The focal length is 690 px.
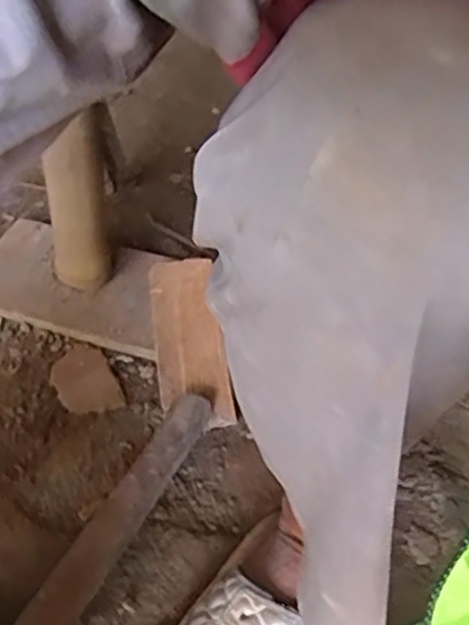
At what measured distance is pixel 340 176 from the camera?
0.652 feet

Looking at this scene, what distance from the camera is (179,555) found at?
1.814 feet

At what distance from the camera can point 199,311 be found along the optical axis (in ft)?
2.482

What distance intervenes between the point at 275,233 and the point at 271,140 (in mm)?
28

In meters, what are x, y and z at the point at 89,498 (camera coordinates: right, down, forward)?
(-0.127, 0.164, 0.598)

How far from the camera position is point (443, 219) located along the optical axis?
19.6 cm

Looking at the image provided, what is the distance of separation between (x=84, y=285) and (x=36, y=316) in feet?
0.223

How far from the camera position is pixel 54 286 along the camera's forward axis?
811 millimetres

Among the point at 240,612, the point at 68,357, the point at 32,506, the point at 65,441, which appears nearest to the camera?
the point at 240,612

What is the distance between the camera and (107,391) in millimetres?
699

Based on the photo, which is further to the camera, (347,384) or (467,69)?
(347,384)

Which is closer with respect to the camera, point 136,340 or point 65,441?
point 65,441

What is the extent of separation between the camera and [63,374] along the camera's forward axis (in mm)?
704

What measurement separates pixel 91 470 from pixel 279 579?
227mm

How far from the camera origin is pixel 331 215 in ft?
0.666

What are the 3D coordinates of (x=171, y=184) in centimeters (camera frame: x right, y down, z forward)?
(-9.6, -19.2, 105.5)

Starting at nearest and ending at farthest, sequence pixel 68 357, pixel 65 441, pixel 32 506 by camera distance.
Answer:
1. pixel 32 506
2. pixel 65 441
3. pixel 68 357

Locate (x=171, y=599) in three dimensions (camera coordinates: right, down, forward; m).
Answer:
(-0.048, 0.221, 0.520)

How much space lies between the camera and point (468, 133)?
190 mm

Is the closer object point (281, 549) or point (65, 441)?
point (281, 549)

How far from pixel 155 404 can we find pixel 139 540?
0.560 ft

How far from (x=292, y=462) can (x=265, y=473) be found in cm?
33.2

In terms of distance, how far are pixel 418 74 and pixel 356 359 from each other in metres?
0.085
